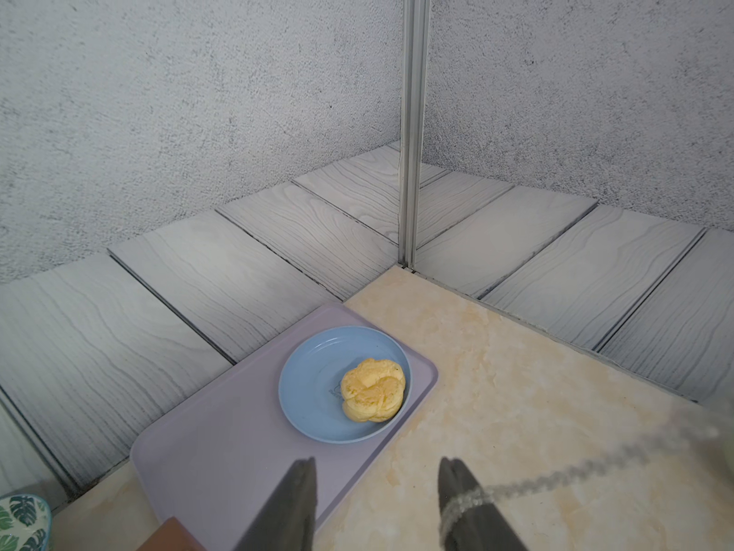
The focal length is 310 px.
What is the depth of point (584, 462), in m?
0.384
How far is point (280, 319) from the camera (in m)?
0.559
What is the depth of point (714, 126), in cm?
56.0
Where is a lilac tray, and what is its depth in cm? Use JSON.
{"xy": [203, 453], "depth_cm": 39.6}
